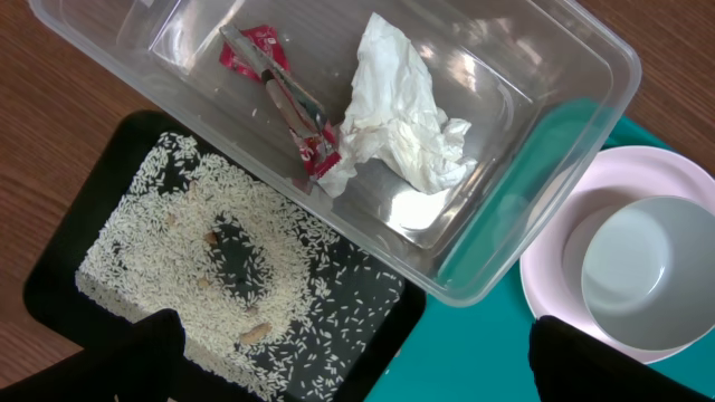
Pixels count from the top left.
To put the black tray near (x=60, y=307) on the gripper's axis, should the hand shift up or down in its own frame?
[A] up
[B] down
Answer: B
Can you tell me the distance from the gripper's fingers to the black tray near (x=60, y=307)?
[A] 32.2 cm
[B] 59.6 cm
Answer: A
